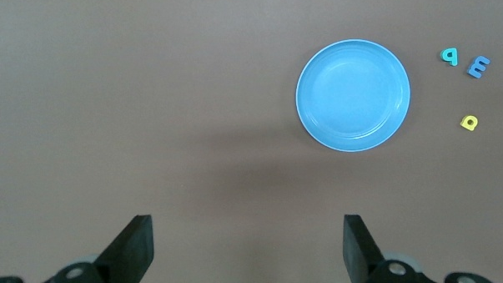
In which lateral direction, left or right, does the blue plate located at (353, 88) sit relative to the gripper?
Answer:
right
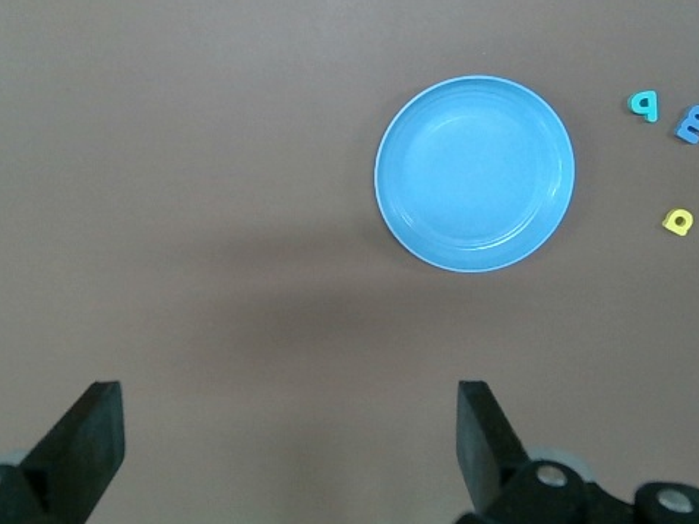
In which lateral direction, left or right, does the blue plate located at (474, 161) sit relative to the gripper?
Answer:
right
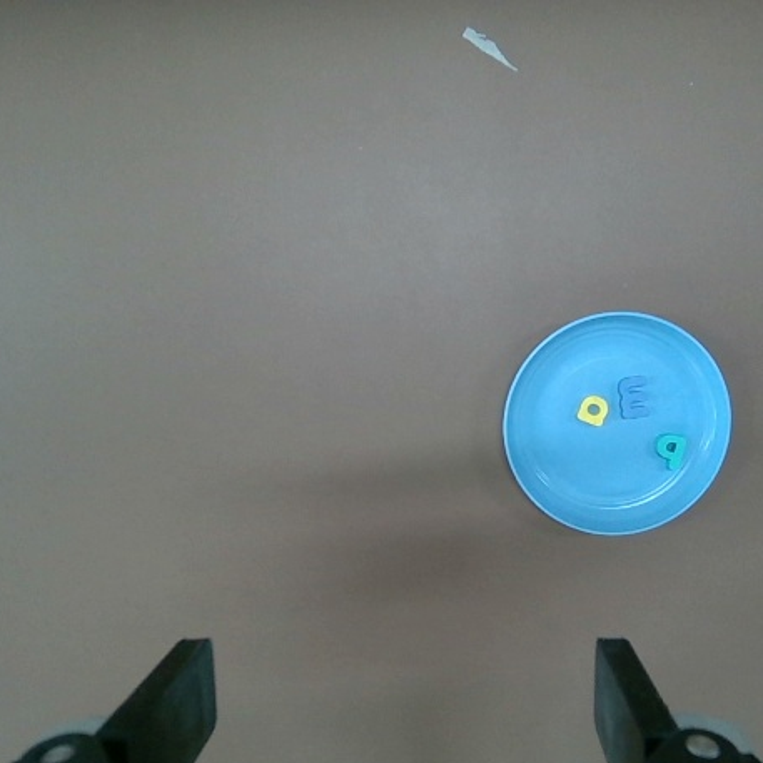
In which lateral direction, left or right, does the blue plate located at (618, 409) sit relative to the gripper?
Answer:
right
